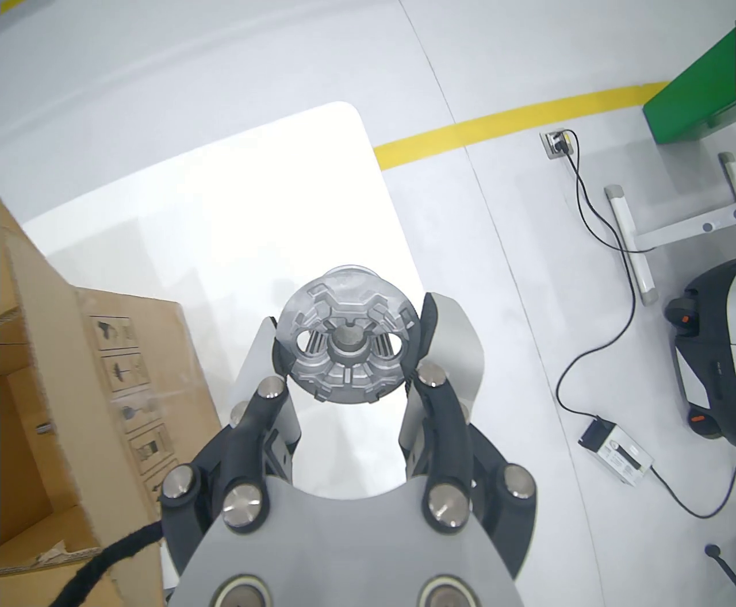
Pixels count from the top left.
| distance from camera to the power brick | 88.4 cm |
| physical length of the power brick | 25.0 cm |
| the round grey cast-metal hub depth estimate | 11.4 cm |
